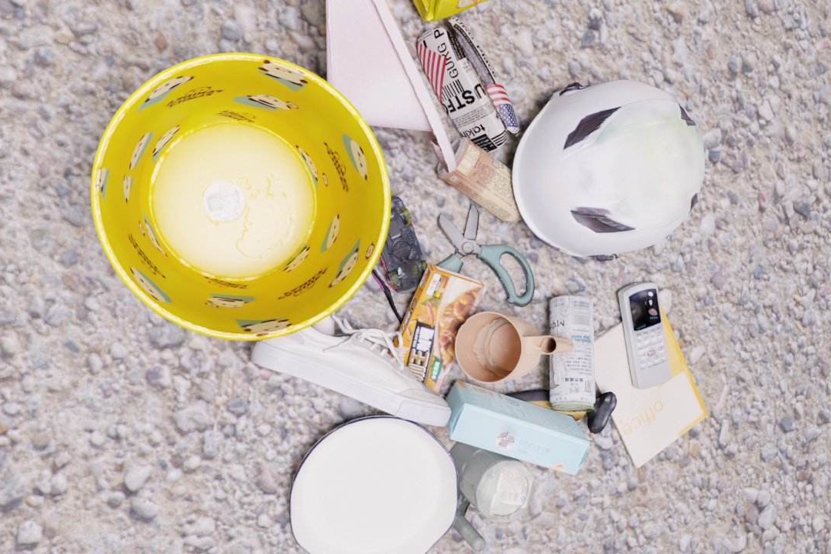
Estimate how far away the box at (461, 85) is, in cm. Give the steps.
Edge pixels: (433, 28), (501, 146)
Physical size ≈ 16.6 cm
Size in the image = √((501 - 433)² + (146 - 28)²) = 136 px
Focal length ≈ 710 px
Depth = focal length × physical size / size in the image = 710 × 16.6 / 136 = 86.7 cm
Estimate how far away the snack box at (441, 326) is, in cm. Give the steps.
Edge pixels: (461, 274), (416, 379)
Physical size ≈ 14.0 cm
Size in the image = √((461 - 416)² + (379 - 274)²) = 114 px
Depth = focal length × physical size / size in the image = 710 × 14.0 / 114 = 87.2 cm
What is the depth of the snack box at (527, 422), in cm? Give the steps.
Edge pixels: (446, 399), (590, 445)
Physical size ≈ 18.8 cm
Size in the image = √((590 - 446)² + (445 - 399)²) = 151 px
Depth = focal length × physical size / size in the image = 710 × 18.8 / 151 = 88.4 cm
